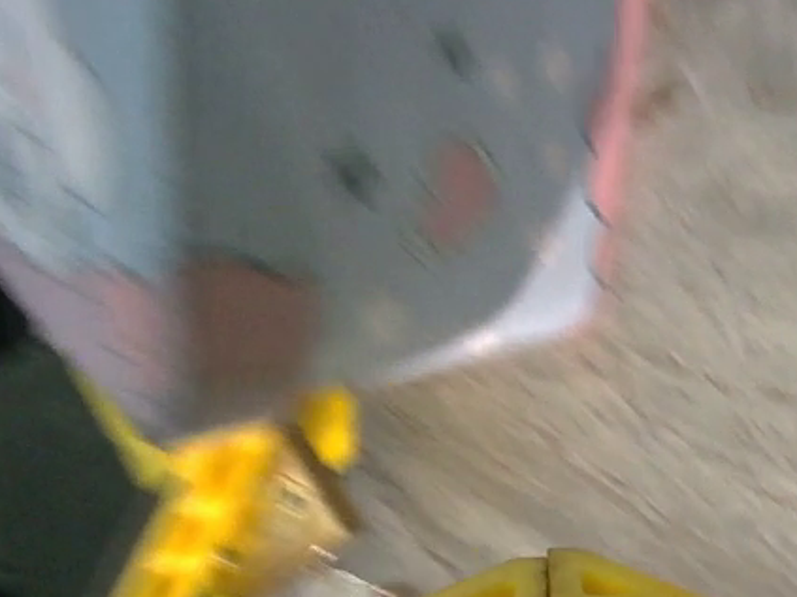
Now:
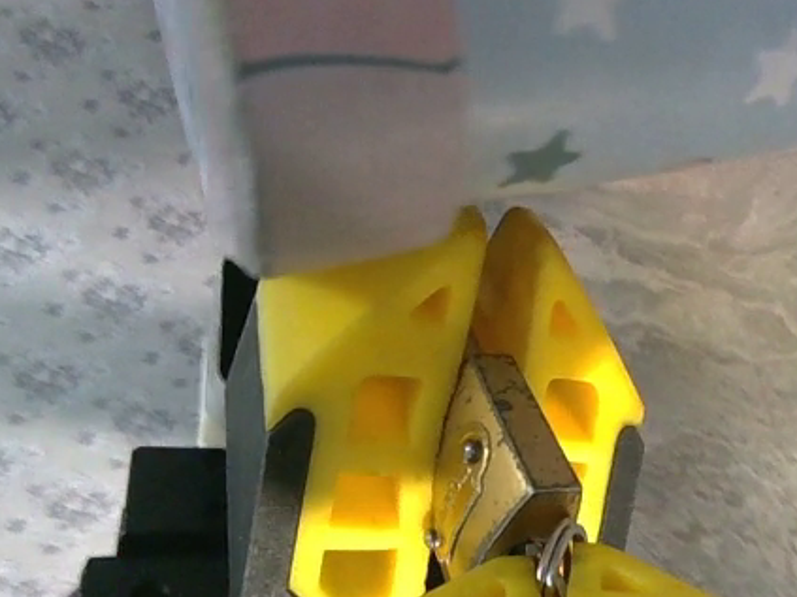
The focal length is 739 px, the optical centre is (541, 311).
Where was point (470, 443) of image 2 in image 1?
moved
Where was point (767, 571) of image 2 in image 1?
[495, 407]
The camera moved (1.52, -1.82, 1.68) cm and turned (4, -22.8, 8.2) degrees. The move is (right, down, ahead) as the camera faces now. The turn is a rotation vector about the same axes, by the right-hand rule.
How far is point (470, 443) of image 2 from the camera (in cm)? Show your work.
Match in image 1: it moved, so can't triangulate
Estimated depth ≈ 10.0 cm
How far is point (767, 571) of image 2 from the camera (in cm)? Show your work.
Match in image 1: (495, 407)
Lens distortion: small
Without the rotation = (495, 407) rotated by (-4, 22.8, -8.2) degrees = (819, 452)
Parallax in y = 452 − 571 = -119 px
Pixels from centre = 452 − 311 = 141 px
Depth = (focal length × move down − pixels from centre × move ahead) ÷ parallax = (739 × (-1.82) − 141 × 1.68) ÷ (-119) = (-1344.98 − 236.88) ÷ (-119) = -1581.86 ÷ (-119) = 13.3 cm
